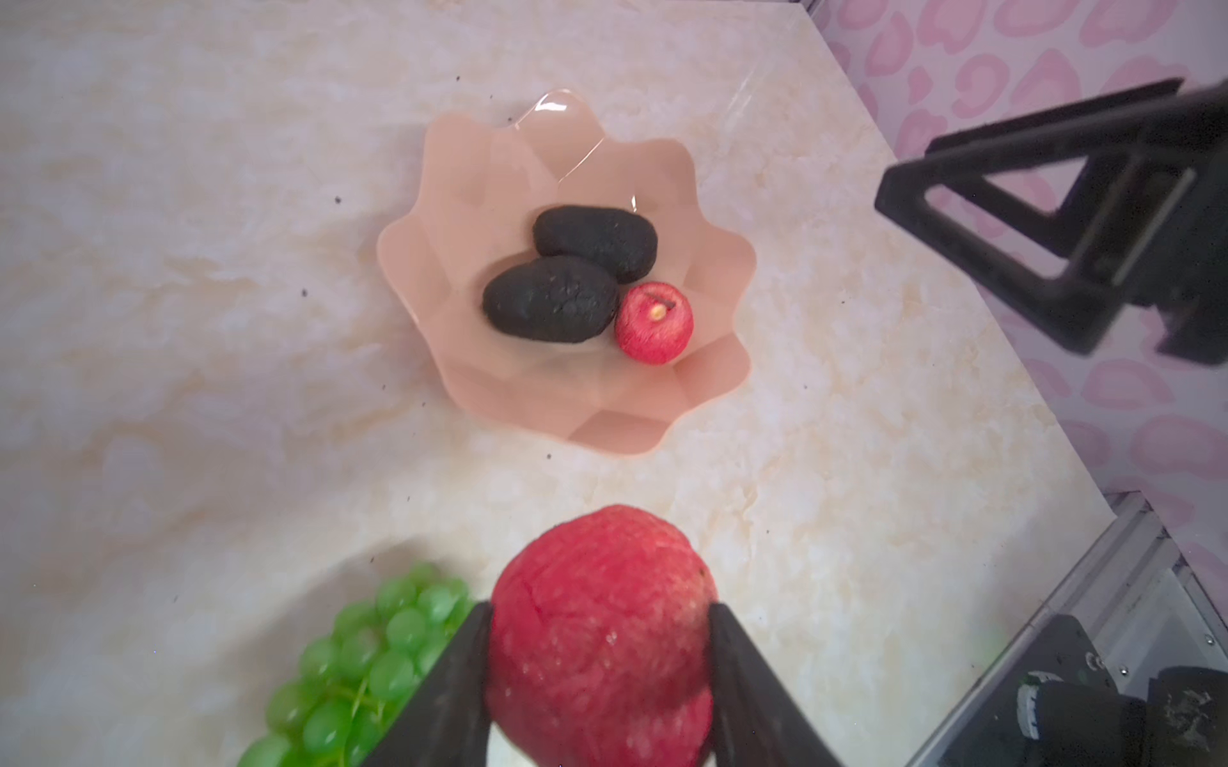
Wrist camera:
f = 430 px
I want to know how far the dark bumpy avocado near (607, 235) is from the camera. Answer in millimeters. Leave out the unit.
306
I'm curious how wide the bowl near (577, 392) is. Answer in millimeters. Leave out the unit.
236
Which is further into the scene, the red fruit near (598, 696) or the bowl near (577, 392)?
bowl
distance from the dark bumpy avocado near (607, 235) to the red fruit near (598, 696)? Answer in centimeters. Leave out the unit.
27.5
